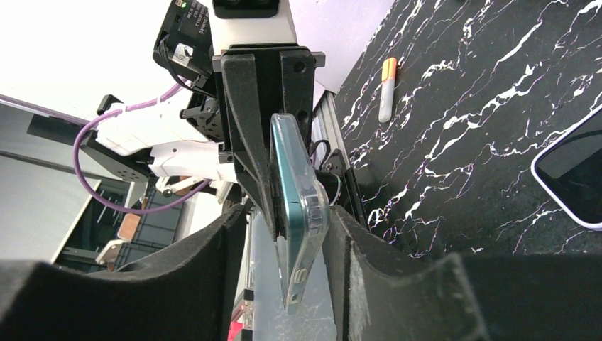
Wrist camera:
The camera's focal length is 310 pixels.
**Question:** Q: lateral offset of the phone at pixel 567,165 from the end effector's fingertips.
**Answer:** Probably 217 mm right.

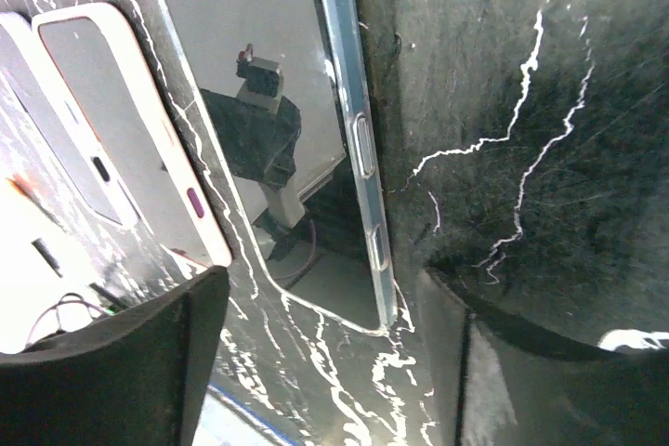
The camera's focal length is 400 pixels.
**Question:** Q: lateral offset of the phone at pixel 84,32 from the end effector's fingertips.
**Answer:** Probably 105 mm left.

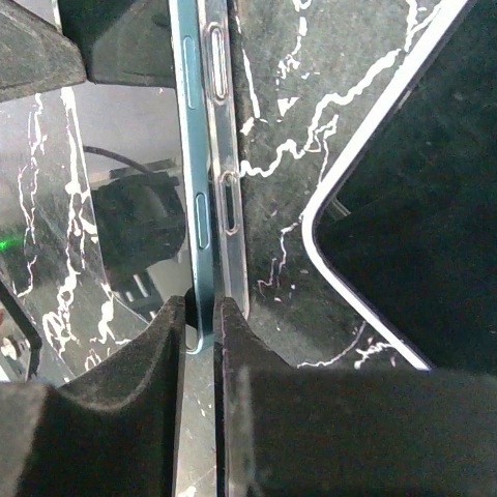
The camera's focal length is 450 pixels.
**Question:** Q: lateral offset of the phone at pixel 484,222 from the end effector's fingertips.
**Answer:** Probably 60 mm right.

